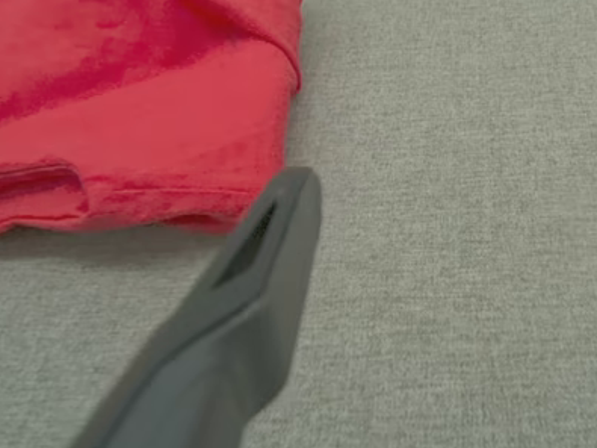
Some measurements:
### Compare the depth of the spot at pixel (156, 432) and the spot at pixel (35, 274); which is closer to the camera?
the spot at pixel (156, 432)

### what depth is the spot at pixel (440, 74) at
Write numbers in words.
twenty-nine centimetres

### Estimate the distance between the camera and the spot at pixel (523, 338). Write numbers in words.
twenty centimetres

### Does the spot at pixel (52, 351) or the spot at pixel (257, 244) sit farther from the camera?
the spot at pixel (52, 351)

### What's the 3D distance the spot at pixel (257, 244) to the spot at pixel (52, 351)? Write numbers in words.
sixteen centimetres

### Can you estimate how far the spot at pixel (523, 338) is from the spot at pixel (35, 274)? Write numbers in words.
sixteen centimetres

